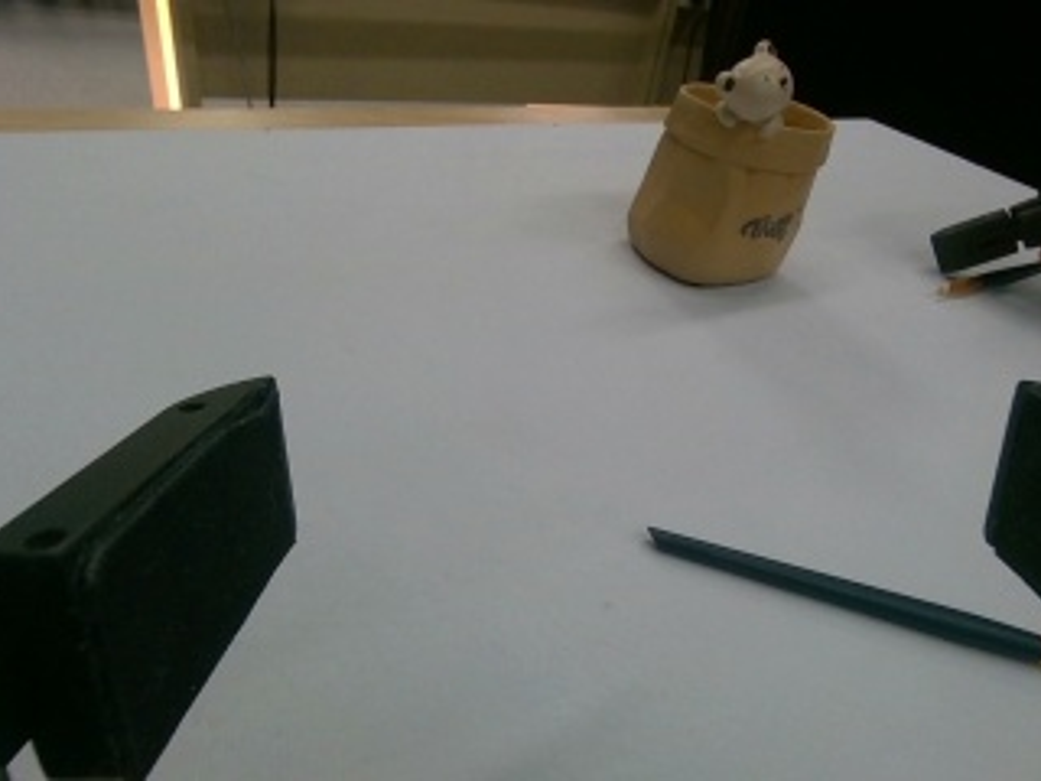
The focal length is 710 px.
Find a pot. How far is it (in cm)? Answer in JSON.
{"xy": [730, 187], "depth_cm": 30.8}
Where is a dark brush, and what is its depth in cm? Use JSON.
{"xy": [886, 606], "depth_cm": 19.3}
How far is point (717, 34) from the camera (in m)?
1.597
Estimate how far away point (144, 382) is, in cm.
21.5
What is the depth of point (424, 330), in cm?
26.7
